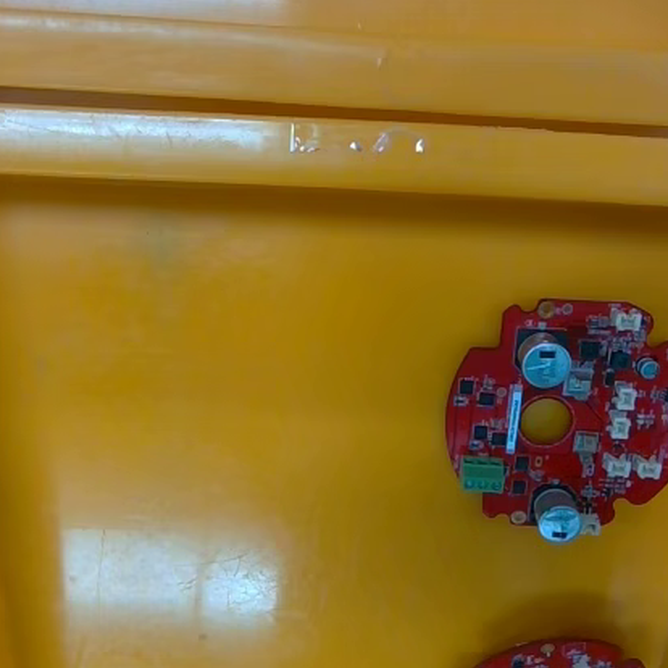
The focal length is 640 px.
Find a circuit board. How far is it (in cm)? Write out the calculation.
Pixel: (631, 415)
Endpoints: (571, 300), (571, 538)
Span in the image = 538 - 300 = 238 px
Physical span ≈ 8.7 cm
Distance from the camera = focal length * physical span / span in the image = 640 * 8.7 / 238 = 23.4 cm
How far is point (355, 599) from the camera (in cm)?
27.8
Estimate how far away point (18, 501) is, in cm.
25.7
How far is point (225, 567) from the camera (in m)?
0.271
